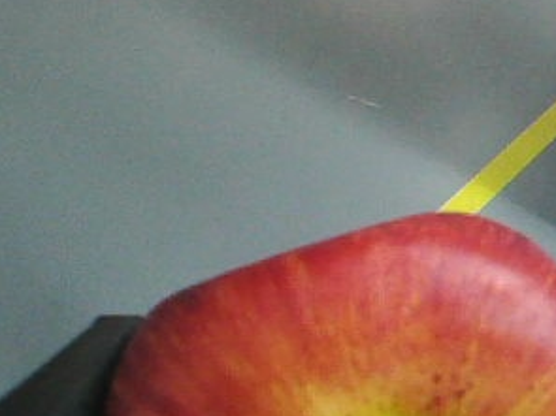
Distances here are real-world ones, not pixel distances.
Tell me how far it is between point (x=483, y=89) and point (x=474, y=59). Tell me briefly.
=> The straight-line distance between point (x=483, y=89) and point (x=474, y=59) is 0.098 metres.
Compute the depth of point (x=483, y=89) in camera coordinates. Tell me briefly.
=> From the lens, point (x=483, y=89) is about 1.773 metres away.
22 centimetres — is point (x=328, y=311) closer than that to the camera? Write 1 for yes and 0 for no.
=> 1
